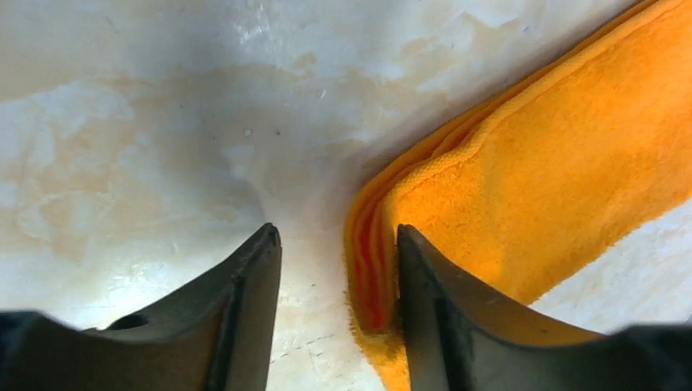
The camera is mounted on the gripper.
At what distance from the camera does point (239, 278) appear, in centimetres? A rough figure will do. About 10 centimetres.
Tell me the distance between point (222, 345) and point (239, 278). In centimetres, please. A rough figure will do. About 2 centimetres.
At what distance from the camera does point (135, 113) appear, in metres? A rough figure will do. About 0.11 metres.
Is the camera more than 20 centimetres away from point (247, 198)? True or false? False.
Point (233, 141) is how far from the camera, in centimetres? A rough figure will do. About 13 centimetres.
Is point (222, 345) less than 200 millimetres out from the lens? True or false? True.
